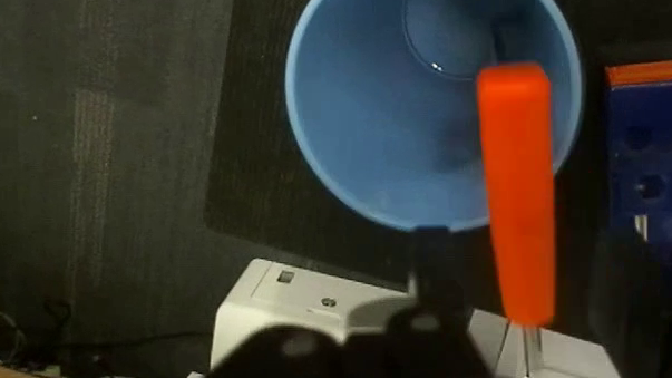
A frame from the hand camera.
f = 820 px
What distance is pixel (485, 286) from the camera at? 0.411 metres
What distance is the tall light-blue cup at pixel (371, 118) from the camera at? 0.308 metres
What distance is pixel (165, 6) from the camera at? 1.357 metres
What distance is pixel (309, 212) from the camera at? 0.420 metres
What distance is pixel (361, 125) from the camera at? 0.299 metres
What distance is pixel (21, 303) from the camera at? 1.671 metres
